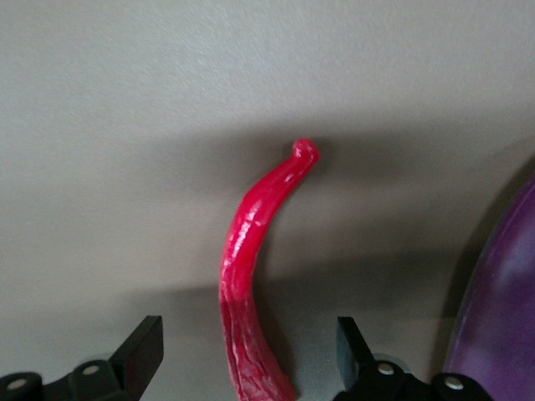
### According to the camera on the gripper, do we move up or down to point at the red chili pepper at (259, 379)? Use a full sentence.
To point straight at the red chili pepper at (259, 379), the robot's hand shifts in its camera picture down.

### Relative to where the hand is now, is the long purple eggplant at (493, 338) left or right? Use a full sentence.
The long purple eggplant at (493, 338) is positioned to the gripper's right.

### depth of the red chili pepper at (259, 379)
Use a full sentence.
The camera is separated from the red chili pepper at (259, 379) by 15.9 cm.

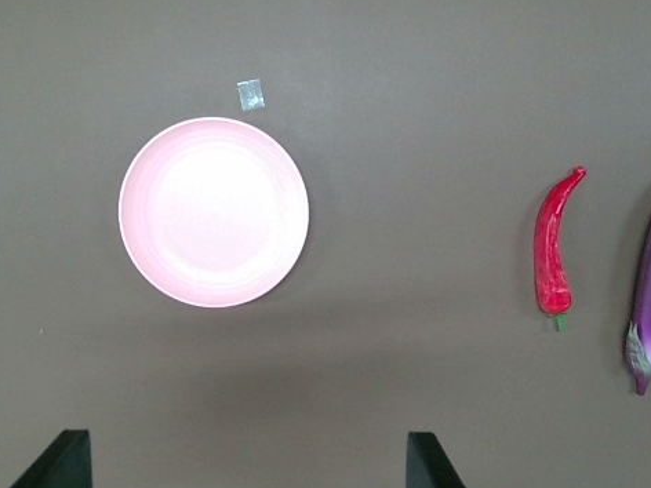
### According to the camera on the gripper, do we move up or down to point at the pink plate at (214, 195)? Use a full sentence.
To point straight at the pink plate at (214, 195), the robot's hand shifts in its camera picture up.

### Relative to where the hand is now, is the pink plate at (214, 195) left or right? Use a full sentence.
The pink plate at (214, 195) is positioned to the gripper's left.

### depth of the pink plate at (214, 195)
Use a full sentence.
The camera is separated from the pink plate at (214, 195) by 56.6 cm.

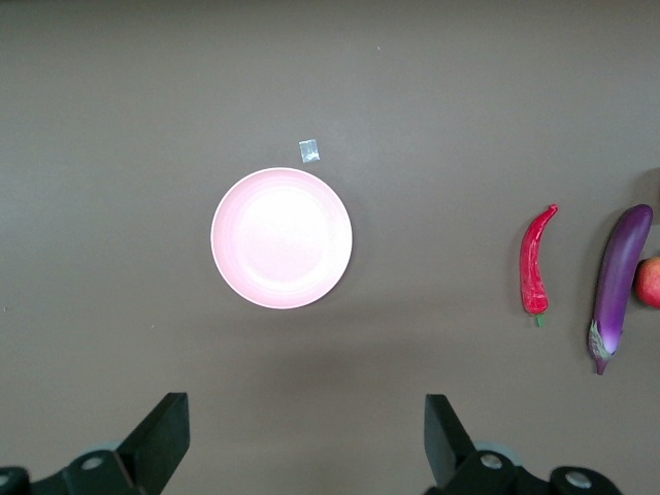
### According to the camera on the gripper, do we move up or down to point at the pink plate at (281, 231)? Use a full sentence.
To point straight at the pink plate at (281, 231), the robot's hand shifts in its camera picture up.

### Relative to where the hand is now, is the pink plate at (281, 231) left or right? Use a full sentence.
The pink plate at (281, 231) is positioned to the gripper's left.

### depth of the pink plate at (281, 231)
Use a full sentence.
The camera is separated from the pink plate at (281, 231) by 57.0 cm.

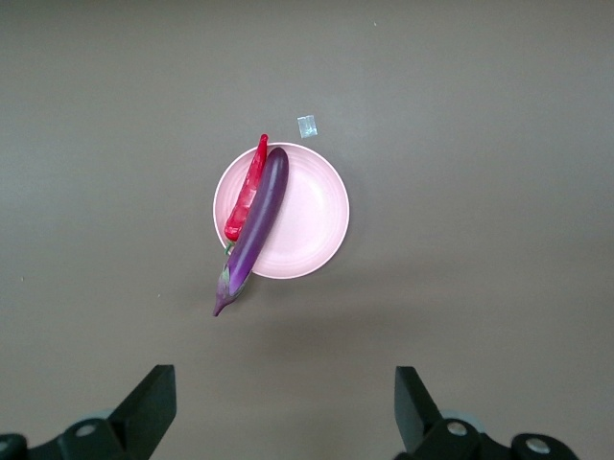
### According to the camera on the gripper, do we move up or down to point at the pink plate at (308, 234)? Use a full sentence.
To point straight at the pink plate at (308, 234), the robot's hand shifts in its camera picture up.

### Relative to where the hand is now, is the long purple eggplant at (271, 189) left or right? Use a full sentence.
The long purple eggplant at (271, 189) is positioned to the gripper's left.

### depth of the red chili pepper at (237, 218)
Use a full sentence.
The camera is separated from the red chili pepper at (237, 218) by 53.4 cm.

